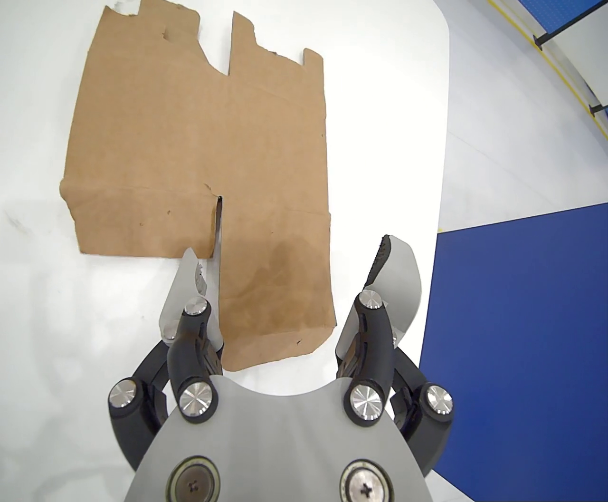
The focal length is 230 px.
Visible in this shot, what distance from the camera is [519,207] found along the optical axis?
5.178 ft

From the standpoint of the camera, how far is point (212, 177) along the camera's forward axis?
156 mm

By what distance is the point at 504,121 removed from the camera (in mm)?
1677

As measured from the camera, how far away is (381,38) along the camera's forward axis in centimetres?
24.1

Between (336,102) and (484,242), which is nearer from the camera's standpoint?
(336,102)

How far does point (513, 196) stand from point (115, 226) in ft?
7.334

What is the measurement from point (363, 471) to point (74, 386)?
0.527 ft

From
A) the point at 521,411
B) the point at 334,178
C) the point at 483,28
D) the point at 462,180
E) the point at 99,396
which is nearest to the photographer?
the point at 99,396

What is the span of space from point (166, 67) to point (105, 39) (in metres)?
0.040

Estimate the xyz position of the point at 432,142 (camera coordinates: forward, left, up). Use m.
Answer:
(0.244, -0.148, 0.111)

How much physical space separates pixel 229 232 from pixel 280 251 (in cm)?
3.8

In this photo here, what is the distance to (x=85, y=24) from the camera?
14.1cm

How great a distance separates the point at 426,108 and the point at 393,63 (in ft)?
0.201

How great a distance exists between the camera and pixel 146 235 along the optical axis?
138 millimetres

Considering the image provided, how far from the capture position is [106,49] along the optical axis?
133 mm

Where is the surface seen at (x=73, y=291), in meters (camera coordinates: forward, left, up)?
(0.125, 0.129, -0.027)

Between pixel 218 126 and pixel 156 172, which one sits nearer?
pixel 156 172

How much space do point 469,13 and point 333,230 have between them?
3007mm

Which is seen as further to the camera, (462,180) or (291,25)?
(462,180)

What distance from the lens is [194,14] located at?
162mm

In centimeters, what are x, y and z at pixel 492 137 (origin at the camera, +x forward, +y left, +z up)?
(156.9, -142.8, 77.7)

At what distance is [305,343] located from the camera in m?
0.166

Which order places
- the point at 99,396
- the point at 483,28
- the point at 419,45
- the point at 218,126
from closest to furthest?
the point at 99,396 < the point at 218,126 < the point at 419,45 < the point at 483,28
